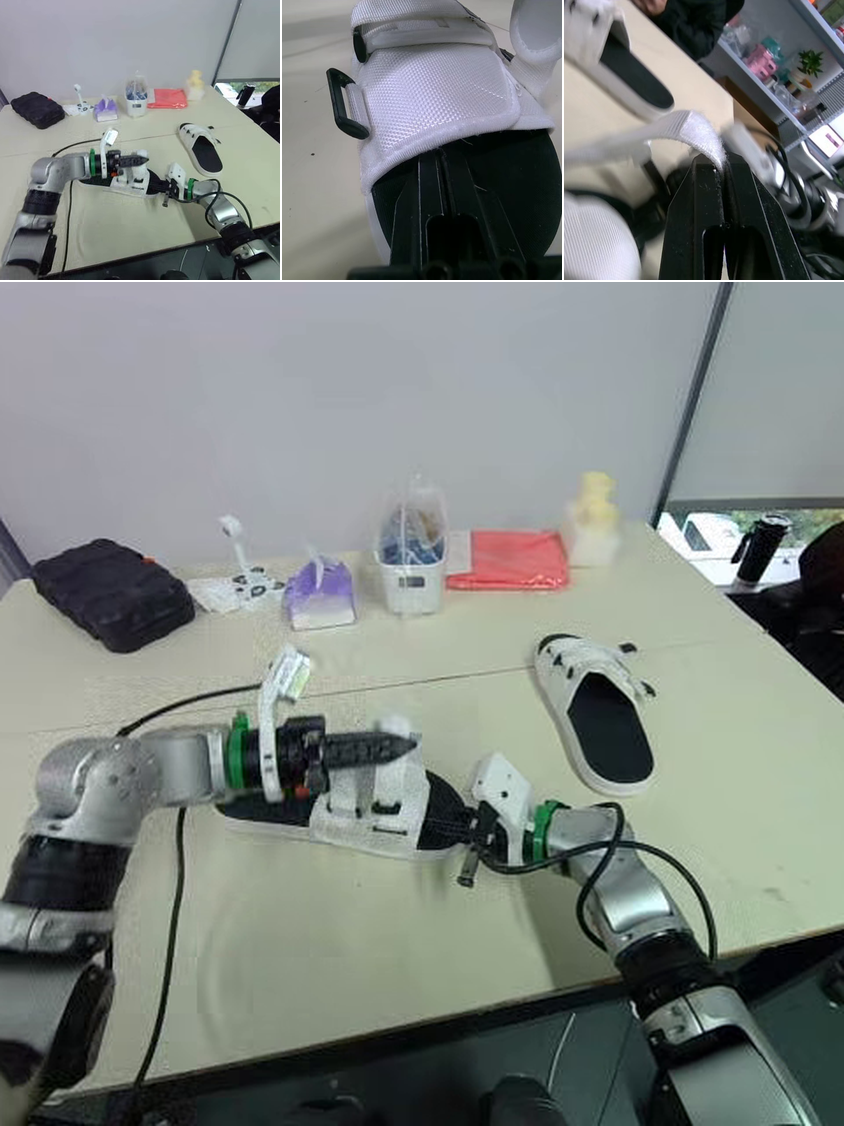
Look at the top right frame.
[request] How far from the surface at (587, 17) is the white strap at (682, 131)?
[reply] 10.9 inches
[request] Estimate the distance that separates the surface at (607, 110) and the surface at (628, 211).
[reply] 5.9 inches
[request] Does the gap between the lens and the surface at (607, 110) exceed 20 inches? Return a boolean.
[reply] false
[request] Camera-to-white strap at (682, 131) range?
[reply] 3.3 inches
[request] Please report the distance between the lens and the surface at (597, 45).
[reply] 11.3 inches
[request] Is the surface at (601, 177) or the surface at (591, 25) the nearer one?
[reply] the surface at (601, 177)
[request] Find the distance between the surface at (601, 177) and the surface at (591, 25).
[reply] 7.6 inches
